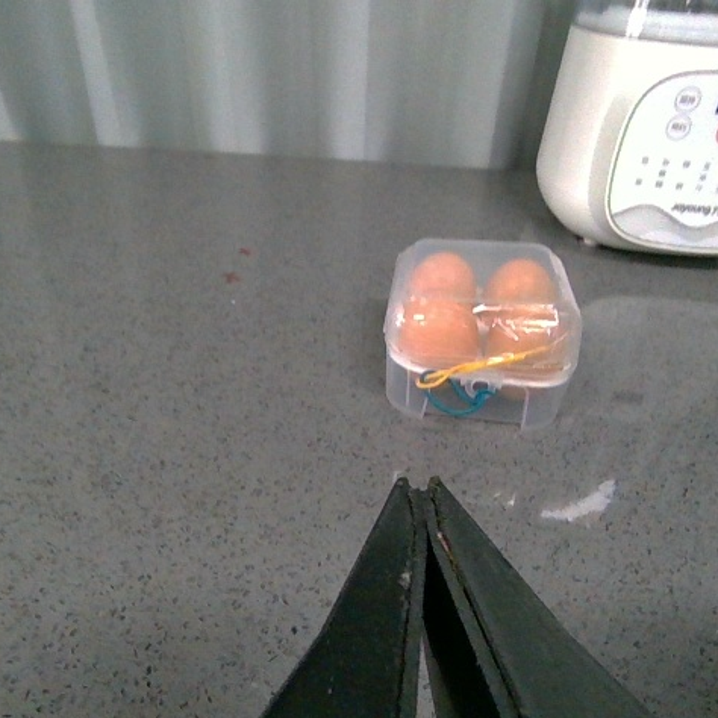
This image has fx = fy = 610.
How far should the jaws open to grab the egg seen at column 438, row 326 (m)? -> 0.040 metres
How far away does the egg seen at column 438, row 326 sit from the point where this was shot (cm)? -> 30.3 centimetres
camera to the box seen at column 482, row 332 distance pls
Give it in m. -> 0.306 metres
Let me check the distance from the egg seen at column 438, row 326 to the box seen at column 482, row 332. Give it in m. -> 0.023 metres
